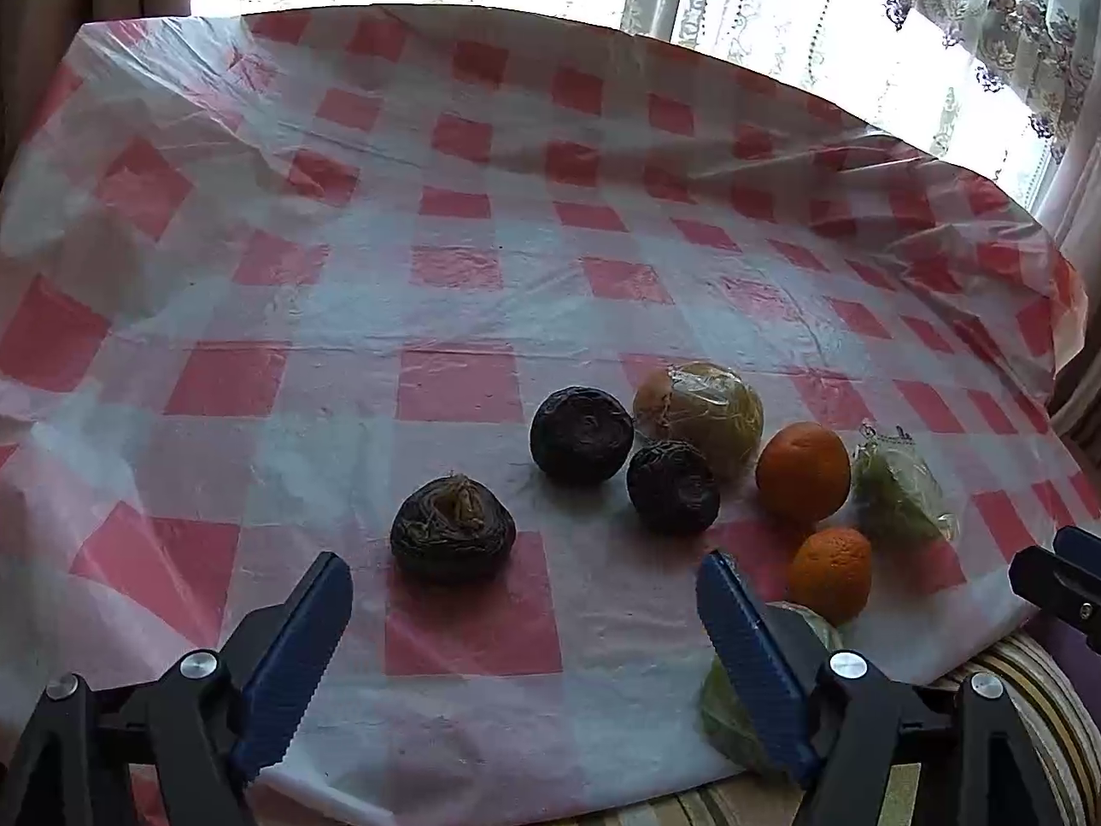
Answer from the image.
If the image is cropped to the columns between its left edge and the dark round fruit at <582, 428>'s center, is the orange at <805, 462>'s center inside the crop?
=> no
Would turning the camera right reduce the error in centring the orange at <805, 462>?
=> yes
